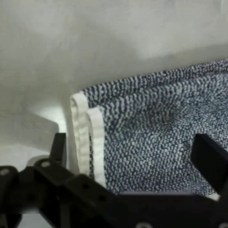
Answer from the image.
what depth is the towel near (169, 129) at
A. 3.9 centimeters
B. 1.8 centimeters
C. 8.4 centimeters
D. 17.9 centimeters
D
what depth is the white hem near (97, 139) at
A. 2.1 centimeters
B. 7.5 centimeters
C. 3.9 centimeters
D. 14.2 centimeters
D
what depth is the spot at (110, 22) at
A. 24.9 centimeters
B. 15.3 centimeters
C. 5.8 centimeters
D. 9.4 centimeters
B
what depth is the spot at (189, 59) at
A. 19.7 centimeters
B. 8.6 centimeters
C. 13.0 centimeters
A
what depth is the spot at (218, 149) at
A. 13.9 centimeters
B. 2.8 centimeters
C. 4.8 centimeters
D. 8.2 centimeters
A
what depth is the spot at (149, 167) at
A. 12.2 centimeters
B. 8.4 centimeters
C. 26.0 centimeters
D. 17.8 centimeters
D
